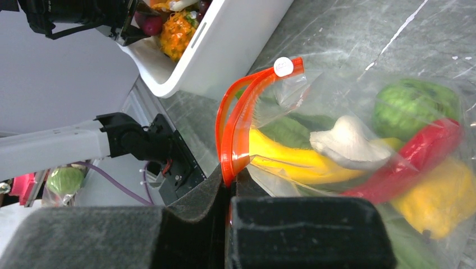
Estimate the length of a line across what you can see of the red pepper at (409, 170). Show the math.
Actual span ≈ 3.3 cm
Edges: (396, 154), (418, 181)
Apparent span = sqrt((418 - 396)^2 + (181 - 154)^2) = 35 px
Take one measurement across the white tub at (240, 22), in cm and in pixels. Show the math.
Actual span ≈ 25.0 cm
Edges: (147, 85), (283, 15)
Apparent span = sqrt((283 - 147)^2 + (85 - 15)^2) = 153 px
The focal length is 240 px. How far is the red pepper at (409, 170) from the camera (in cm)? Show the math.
Distance = focal length * actual span / apparent span = 240 * 3.3 / 35 = 22.6 cm
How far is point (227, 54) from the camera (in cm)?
37.3
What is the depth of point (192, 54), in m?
0.318
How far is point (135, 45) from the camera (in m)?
0.497
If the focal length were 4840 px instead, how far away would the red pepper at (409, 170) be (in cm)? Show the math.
Distance = focal length * actual span / apparent span = 4840 * 3.3 / 35 = 456.3 cm
